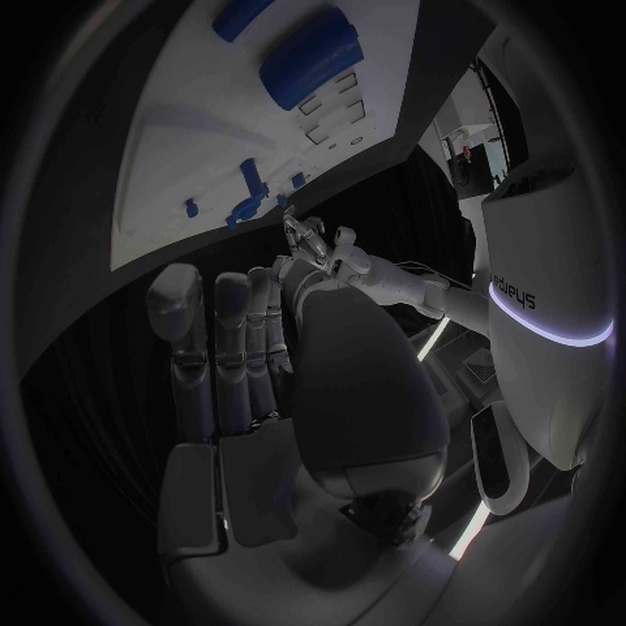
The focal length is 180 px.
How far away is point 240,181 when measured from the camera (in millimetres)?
187

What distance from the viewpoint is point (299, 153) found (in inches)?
8.44

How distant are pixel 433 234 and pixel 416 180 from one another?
1.234 ft

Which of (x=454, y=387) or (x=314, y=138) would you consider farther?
(x=454, y=387)

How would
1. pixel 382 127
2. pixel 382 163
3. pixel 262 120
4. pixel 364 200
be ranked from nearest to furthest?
pixel 262 120 → pixel 382 127 → pixel 382 163 → pixel 364 200

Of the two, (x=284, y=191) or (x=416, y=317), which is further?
(x=416, y=317)

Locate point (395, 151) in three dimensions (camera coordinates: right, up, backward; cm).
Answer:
(25.9, 38.1, -39.8)

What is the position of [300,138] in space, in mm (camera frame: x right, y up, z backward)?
(-10, 175, -180)

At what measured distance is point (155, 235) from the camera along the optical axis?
0.565 feet

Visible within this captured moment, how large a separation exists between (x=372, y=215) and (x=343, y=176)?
721 millimetres

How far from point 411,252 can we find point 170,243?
4.784 feet

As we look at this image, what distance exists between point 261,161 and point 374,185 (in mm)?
1172

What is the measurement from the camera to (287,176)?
270mm

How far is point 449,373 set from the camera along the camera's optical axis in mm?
1950

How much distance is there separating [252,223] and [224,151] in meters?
0.390

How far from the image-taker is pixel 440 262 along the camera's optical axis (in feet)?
3.935

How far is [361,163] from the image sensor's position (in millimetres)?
409

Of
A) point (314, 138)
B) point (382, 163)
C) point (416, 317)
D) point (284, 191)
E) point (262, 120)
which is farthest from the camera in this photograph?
point (416, 317)

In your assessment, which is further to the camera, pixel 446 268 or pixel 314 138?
pixel 446 268

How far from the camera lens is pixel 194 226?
0.781ft

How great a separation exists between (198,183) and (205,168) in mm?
19

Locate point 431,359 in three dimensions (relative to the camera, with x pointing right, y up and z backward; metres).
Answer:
(1.776, -0.544, -2.145)

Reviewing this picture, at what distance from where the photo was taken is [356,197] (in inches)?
40.30
